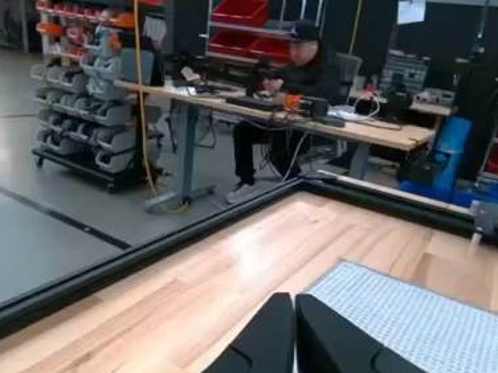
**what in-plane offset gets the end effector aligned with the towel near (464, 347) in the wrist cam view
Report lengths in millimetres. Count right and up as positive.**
[+187, -176]

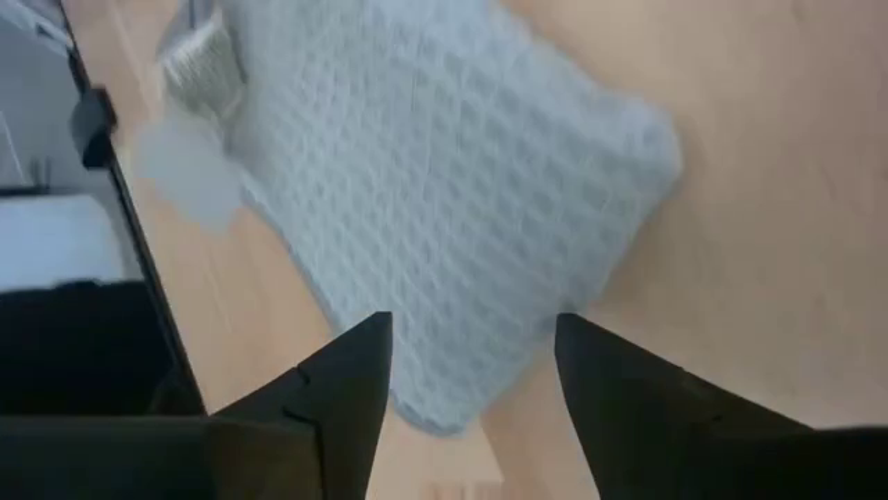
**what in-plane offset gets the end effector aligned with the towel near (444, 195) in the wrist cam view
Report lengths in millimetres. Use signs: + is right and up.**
[-9, +23]

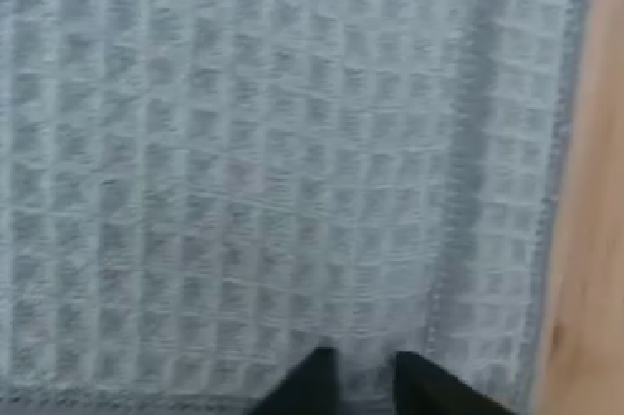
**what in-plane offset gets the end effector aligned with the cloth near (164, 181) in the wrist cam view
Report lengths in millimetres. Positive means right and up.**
[-35, +42]

